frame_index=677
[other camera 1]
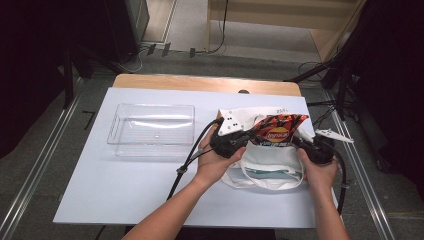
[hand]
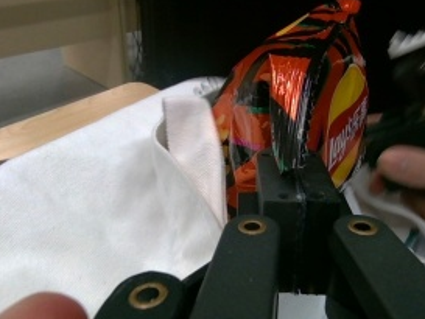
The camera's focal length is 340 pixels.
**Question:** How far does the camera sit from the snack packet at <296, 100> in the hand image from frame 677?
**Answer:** 110 millimeters

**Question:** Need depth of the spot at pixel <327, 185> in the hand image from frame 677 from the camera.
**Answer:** 91 millimeters

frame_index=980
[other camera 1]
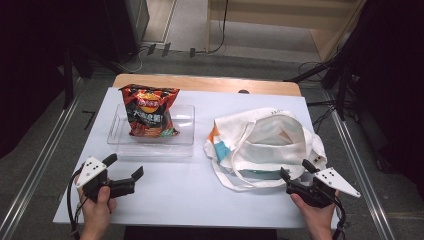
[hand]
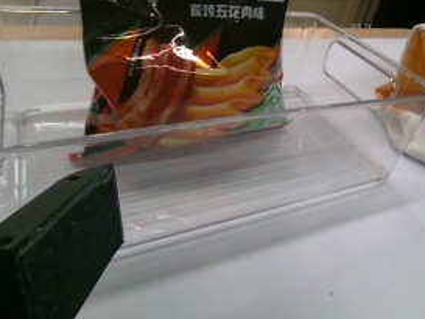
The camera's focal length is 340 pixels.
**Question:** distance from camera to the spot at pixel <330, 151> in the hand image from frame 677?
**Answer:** 146 millimeters

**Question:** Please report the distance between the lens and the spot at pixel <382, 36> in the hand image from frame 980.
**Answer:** 597 millimeters

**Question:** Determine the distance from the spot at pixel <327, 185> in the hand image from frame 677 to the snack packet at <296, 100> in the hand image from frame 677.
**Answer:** 34 millimeters

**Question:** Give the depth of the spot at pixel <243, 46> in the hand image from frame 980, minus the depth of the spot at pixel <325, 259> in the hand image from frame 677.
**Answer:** 151 millimeters

